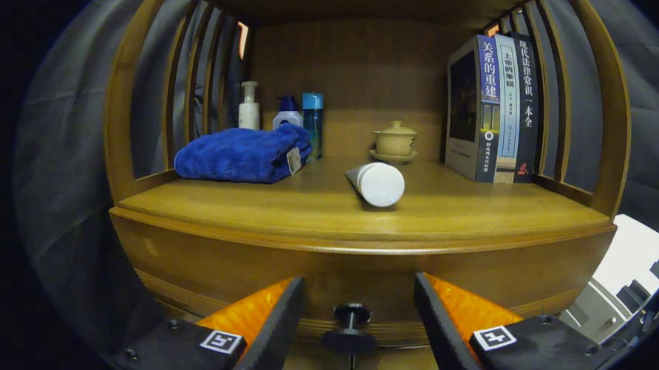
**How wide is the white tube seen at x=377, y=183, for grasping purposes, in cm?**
approx. 4.1 centimeters

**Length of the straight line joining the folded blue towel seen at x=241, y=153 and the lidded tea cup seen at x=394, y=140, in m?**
approx. 0.244 meters

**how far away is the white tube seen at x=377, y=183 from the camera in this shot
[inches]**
approx. 7.7 inches

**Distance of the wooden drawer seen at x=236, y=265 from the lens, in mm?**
approx. 149 millimeters

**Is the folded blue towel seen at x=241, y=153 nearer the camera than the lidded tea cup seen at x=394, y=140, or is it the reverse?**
the folded blue towel

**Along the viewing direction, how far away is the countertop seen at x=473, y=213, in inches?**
approx. 7.4 inches

